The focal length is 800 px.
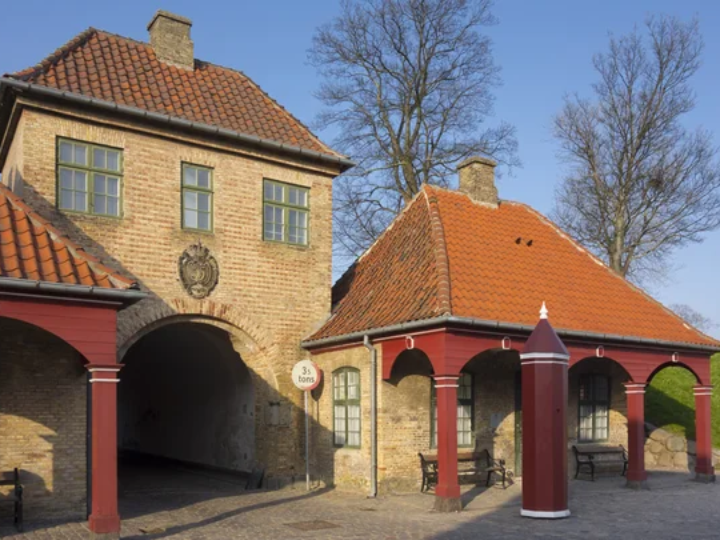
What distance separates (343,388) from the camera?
17.1 metres

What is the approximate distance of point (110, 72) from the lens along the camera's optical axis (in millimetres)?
15903

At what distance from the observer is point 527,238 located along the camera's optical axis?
64.3ft

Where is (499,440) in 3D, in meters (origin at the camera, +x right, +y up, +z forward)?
(3.11, -3.81, 17.76)

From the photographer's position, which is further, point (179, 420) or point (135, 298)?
point (179, 420)

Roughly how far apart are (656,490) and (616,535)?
6453 mm

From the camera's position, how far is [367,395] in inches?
634

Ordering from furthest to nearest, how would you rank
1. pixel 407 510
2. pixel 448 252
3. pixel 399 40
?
pixel 399 40, pixel 448 252, pixel 407 510

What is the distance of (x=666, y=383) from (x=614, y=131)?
9.32 metres

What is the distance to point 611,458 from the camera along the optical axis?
19600 mm

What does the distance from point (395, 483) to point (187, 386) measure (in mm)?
8201

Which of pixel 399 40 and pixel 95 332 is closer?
pixel 95 332

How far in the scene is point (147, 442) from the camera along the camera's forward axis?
84.2 ft

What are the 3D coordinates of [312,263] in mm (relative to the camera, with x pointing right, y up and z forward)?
(-1056, 149, 17810)

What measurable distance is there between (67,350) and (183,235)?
3424 mm

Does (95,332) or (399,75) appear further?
(399,75)

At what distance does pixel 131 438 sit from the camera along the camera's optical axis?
27485mm

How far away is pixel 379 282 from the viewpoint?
1768 centimetres

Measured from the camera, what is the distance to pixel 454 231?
17.9m

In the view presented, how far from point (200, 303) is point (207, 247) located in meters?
1.14

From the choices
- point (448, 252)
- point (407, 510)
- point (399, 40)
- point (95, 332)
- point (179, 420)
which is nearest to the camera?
point (95, 332)

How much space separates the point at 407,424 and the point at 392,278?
316 centimetres

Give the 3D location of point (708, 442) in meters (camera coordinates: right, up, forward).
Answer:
(8.08, -3.98, 18.38)
